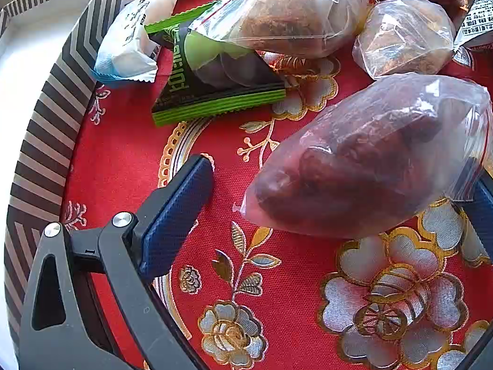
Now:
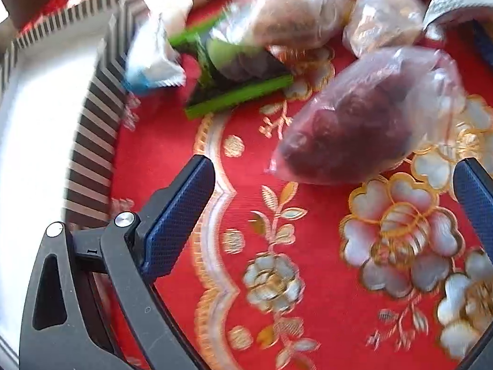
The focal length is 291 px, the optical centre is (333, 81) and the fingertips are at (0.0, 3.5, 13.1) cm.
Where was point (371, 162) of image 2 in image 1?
[372, 218]
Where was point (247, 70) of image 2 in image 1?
[229, 75]
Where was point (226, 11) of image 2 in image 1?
[217, 1]
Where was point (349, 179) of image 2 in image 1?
[341, 234]
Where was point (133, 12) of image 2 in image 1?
out of view
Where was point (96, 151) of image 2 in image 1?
[52, 144]
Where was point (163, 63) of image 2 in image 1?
[134, 54]
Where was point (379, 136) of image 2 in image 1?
[387, 189]
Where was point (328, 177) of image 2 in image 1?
[313, 228]
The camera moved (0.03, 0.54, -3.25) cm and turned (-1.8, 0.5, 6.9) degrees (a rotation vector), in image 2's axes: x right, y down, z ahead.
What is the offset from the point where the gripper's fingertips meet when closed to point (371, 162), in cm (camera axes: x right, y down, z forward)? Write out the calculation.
In image 1: (372, 218)
Lens distortion: too large to triangulate
Depth: about 11.5 cm
Right of the camera = (x - centre x) * depth / focal length = (371 - 333) * 11.5 / 291 = 1.5 cm
Down from the camera = (y - centre y) * depth / focal length = (162 - 81) * 11.5 / 291 = 3.2 cm
Offset = (right, down, depth) - fingertips = (1.5, 3.2, 11.5) - (0.0, 3.5, 13.1) = (1.5, -0.3, -1.6) cm
Between the fingers? yes
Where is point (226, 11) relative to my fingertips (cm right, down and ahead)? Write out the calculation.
In image 1: (217, 1)
Lens distortion: too large to triangulate
Depth: about 15.5 cm
Right of the camera: about -6.1 cm
Down from the camera: about -4.0 cm
Offset = (right, down, depth) - fingertips = (-6.1, -4.0, 15.5) - (0.0, 3.5, 13.1) = (-6.1, -7.5, 2.4) cm
Between the fingers? no
